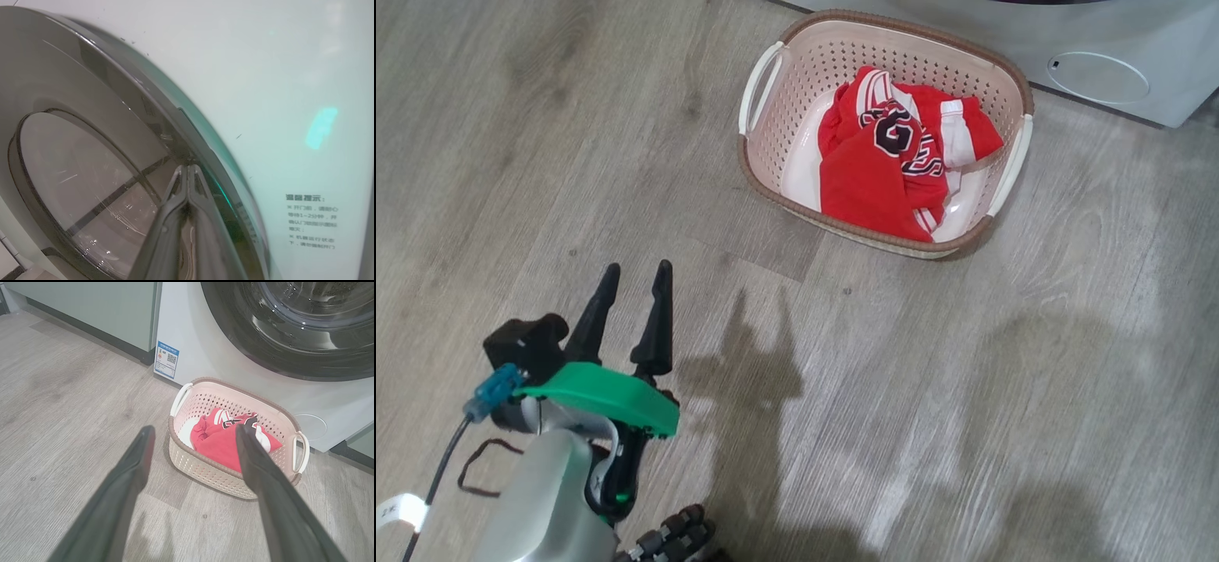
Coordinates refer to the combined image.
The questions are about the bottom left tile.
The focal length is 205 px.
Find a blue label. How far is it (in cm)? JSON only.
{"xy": [166, 359], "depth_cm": 62.0}
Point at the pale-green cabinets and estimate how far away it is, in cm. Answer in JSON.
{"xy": [102, 300], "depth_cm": 56.8}
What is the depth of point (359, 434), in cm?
57.5
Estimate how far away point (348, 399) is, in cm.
49.1
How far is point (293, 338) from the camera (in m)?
0.412
